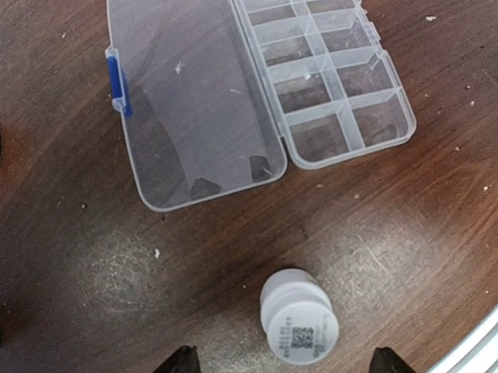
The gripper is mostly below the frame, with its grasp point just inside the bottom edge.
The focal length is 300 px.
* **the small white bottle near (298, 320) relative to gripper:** Right by 0.004 meters, up by 0.013 meters and forward by 0.009 meters.
